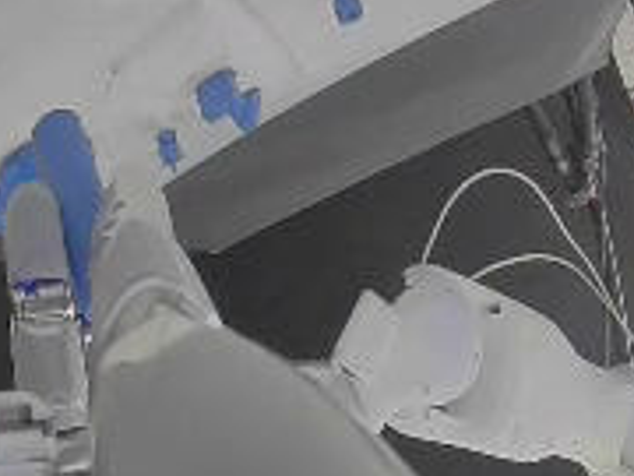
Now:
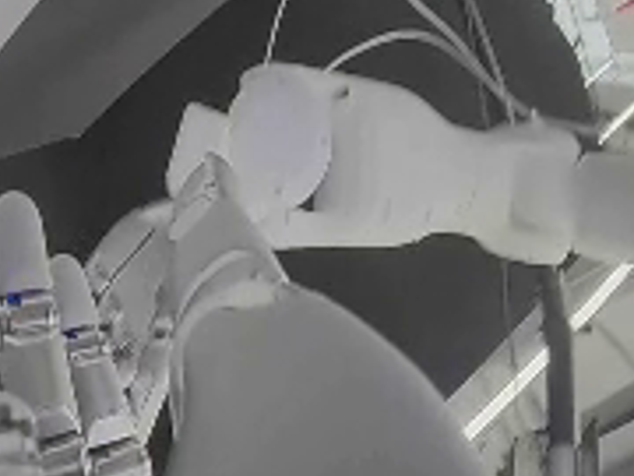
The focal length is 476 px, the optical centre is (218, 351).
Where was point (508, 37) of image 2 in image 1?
[631, 259]
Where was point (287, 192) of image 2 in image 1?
[433, 391]
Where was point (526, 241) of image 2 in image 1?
out of view
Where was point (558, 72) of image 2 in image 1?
out of view
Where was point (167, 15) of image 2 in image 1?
[330, 175]
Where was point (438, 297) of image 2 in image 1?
out of view
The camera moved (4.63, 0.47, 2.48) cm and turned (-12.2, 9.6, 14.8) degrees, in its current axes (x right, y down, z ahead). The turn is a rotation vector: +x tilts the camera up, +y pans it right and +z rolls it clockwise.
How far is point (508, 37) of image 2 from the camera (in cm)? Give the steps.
Same point in image 1: (631, 259)
Lens distortion: too large to triangulate
Estimated depth: about 103.5 cm
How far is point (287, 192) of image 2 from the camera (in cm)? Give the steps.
Same point in image 1: (433, 391)
Lens distortion: too large to triangulate
Estimated depth: about 30.3 cm
